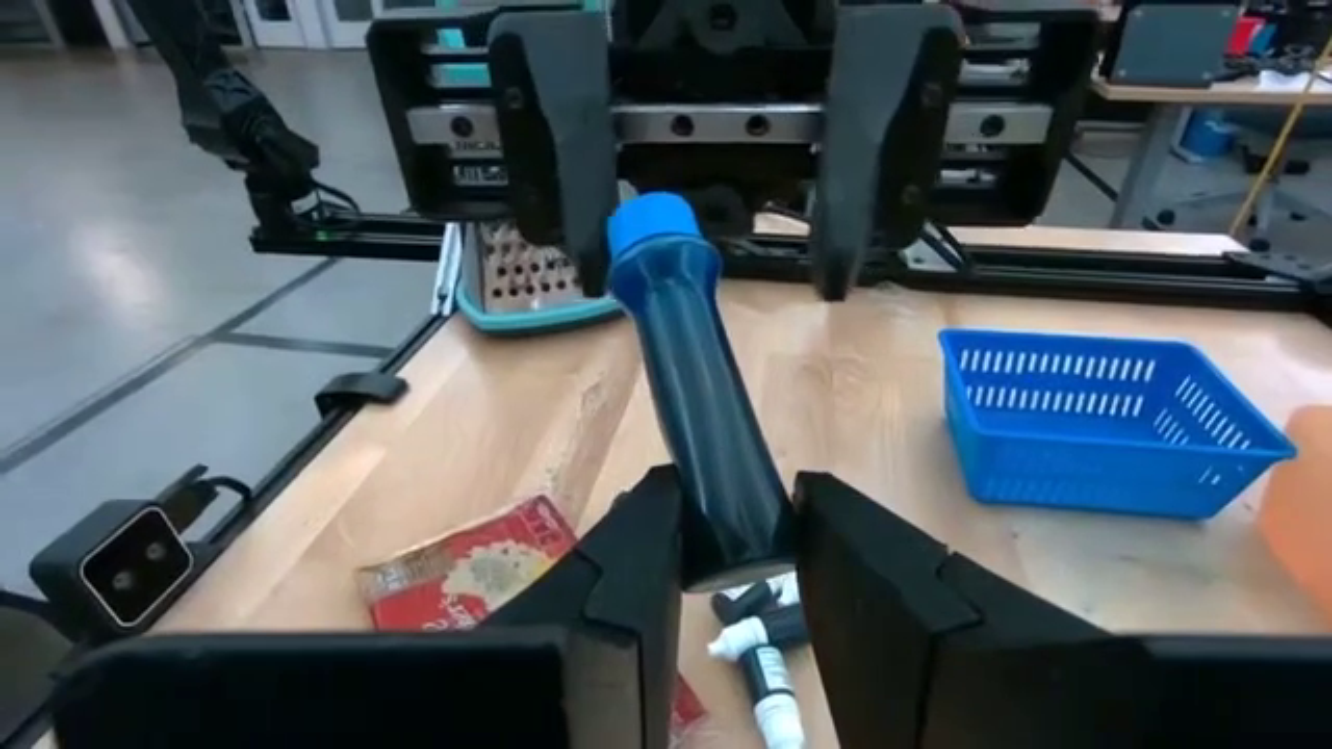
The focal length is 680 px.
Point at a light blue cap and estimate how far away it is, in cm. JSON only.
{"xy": [650, 217], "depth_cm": 10.8}
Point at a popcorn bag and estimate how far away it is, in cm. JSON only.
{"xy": [438, 589], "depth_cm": 32.1}
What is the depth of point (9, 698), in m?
0.290
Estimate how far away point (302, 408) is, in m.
2.001
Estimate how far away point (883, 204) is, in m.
0.170
